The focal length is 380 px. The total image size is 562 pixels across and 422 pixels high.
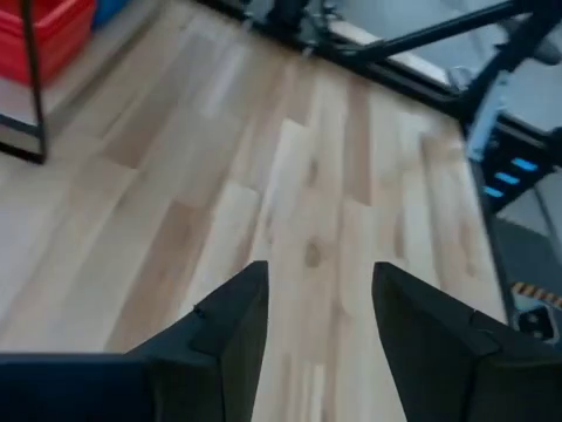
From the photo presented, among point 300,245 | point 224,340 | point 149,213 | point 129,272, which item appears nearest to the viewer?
point 224,340

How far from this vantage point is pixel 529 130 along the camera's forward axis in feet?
2.492

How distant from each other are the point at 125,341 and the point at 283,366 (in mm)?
129

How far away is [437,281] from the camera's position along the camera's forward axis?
0.441 m

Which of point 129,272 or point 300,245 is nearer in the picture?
point 129,272

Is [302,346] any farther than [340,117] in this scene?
No

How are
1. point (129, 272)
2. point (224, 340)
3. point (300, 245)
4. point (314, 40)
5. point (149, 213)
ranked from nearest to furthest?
point (224, 340) < point (129, 272) < point (149, 213) < point (300, 245) < point (314, 40)

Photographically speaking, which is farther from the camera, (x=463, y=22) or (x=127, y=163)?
(x=463, y=22)

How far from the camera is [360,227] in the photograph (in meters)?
0.449

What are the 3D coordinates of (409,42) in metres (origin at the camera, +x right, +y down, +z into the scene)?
(0.212, -0.278, 0.620)

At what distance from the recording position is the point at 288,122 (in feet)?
1.706

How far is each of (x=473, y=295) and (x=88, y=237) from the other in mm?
423

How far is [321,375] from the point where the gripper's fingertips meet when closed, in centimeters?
25.1

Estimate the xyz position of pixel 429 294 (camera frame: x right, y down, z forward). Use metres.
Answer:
(0.032, 0.018, 0.082)

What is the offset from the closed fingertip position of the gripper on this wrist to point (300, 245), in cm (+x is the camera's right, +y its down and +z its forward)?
(0.7, 1.7, 29.4)

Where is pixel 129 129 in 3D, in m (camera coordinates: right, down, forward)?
(-0.164, -0.088, 0.414)

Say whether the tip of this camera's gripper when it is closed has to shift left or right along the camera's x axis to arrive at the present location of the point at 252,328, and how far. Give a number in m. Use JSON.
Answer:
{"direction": "left", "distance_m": 0.020}

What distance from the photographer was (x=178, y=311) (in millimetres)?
317

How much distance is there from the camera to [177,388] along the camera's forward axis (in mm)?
39

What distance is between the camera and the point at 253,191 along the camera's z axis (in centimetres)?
42.4

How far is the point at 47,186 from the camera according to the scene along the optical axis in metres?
0.342

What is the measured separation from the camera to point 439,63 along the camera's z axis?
76.4 cm

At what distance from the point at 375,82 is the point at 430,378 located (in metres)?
0.676

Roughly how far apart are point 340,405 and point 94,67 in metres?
0.397

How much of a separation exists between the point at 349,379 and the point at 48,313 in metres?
0.249

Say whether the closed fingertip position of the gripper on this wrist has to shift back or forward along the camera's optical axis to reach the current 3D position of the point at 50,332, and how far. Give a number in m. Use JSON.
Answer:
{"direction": "forward", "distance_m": 0.167}

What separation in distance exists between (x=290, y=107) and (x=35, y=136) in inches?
12.66
